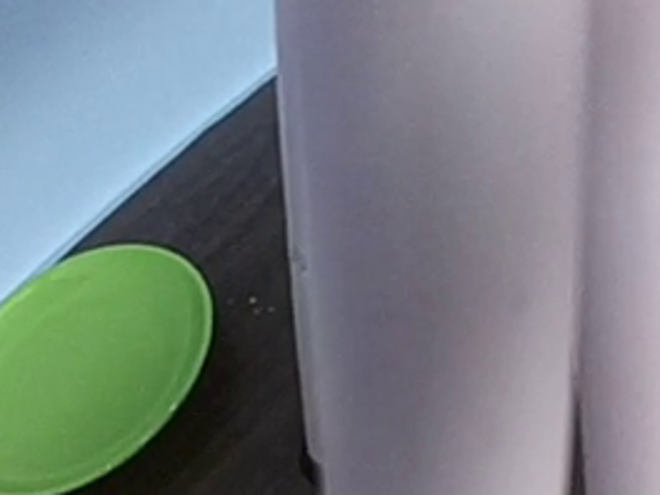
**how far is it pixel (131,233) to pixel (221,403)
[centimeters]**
15.6 centimeters

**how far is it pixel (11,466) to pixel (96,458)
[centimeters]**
4.6 centimeters

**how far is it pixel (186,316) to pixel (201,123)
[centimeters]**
21.0 centimeters

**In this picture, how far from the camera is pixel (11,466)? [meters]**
0.353 meters

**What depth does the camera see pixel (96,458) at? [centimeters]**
34.4 centimeters

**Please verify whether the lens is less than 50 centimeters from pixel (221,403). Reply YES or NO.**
YES

